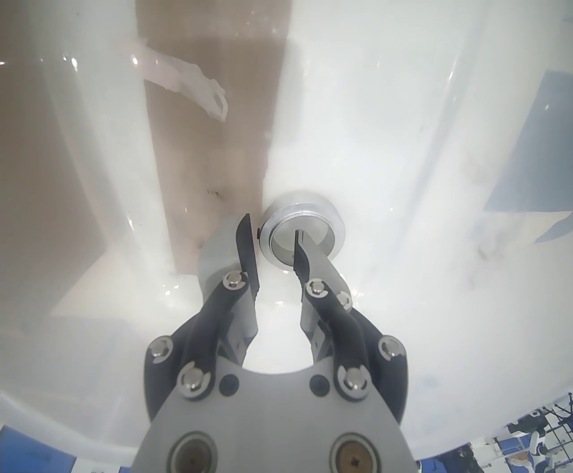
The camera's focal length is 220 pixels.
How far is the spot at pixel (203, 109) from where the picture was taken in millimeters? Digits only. 101
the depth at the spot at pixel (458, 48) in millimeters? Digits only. 85
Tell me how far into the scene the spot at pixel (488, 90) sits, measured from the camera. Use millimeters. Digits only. 93
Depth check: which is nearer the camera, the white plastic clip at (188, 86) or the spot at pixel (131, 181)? white plastic clip at (188, 86)
